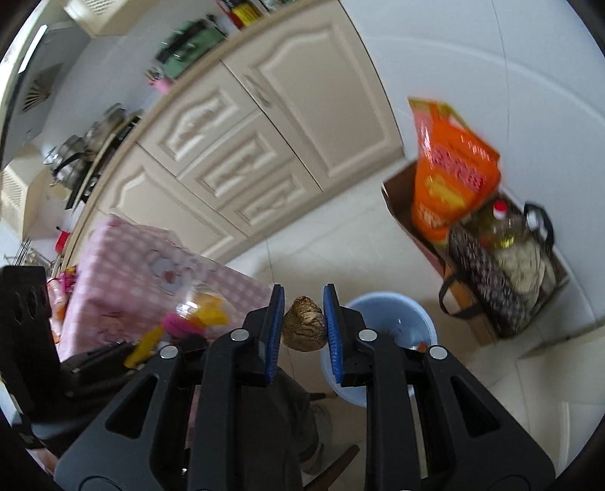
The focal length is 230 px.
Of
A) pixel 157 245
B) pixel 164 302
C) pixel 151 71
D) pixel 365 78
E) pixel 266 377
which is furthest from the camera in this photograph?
pixel 151 71

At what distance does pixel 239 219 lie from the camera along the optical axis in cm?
99.5

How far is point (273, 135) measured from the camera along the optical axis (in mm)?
758

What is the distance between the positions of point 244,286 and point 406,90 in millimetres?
690

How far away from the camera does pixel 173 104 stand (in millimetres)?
579

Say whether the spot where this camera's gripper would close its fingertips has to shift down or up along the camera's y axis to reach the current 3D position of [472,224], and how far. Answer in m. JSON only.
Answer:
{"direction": "up", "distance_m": 0.054}

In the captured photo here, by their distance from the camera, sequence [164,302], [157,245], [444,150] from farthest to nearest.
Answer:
[444,150]
[157,245]
[164,302]

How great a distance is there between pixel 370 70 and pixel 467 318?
77.9 cm

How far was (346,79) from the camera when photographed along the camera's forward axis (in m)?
0.65

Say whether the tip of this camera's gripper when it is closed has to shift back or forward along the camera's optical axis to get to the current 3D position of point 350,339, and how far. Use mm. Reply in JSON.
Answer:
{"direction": "back", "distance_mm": 49}

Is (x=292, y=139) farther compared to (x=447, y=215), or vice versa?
(x=292, y=139)

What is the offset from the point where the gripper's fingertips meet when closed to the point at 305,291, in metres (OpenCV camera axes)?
(0.005, 0.190, 0.761)

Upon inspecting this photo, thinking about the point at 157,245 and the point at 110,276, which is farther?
the point at 157,245

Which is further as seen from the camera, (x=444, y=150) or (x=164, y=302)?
(x=444, y=150)

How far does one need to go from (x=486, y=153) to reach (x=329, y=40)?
0.56m

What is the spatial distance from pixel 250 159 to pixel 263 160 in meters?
0.05

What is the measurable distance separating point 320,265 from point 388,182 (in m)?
0.41

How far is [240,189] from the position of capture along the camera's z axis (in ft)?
2.91

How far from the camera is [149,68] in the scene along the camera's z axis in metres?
0.79

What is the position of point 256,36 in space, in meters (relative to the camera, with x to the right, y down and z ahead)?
(-0.140, -0.576, 0.495)

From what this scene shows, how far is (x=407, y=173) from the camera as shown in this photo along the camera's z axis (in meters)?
0.70

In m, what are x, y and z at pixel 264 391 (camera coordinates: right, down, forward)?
(-0.056, 0.222, 0.268)

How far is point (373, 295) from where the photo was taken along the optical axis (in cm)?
47.5

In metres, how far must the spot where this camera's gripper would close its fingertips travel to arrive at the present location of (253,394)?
0.24

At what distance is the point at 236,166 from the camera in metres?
0.81

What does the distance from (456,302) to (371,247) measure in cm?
37.5

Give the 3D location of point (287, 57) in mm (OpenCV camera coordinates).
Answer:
(-50, -537, 566)
